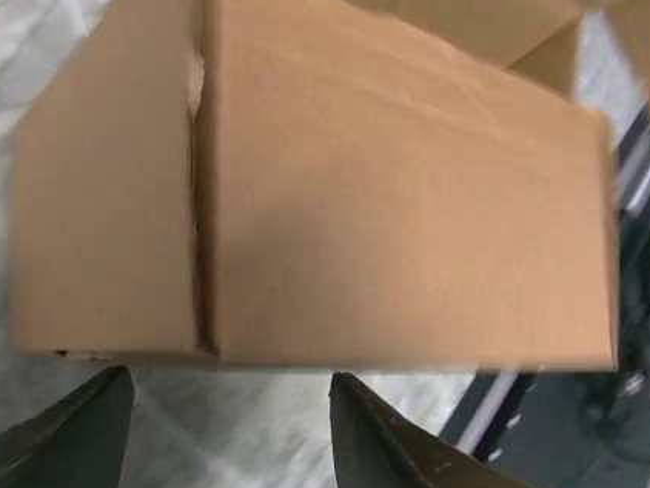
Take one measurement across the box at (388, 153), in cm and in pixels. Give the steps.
Actual span ≈ 13.8 cm
Edge pixels: (17, 153), (610, 153)
Span in the image = 610 - 17 = 593 px
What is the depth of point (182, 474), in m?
0.186
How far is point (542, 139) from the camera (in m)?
0.119
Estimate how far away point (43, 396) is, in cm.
16.3
